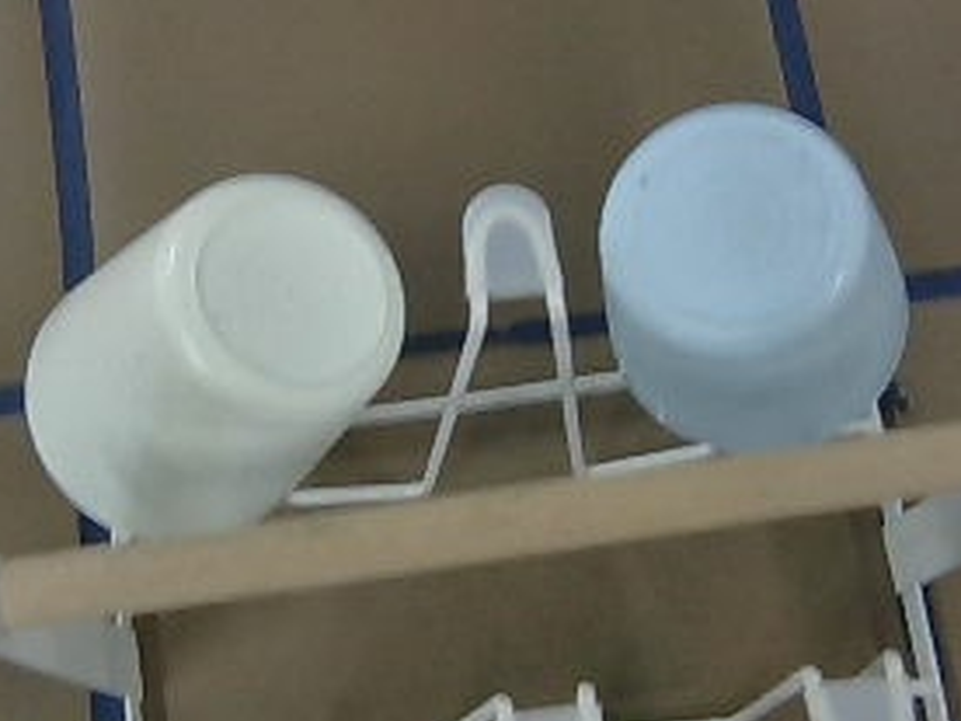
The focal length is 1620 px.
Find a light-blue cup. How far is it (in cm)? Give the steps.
Location: (753, 280)
Edge pixels: (608, 300), (893, 252)
Apparent size = √((893 − 608)² + (300 − 252)²) = 289 px
True size ≈ 6.3 cm
Distance = focal length × true size / apparent size = 1620 × 6.3 / 289 = 35.3 cm
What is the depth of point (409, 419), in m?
0.49
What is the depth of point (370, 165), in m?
0.51
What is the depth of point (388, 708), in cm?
46.7
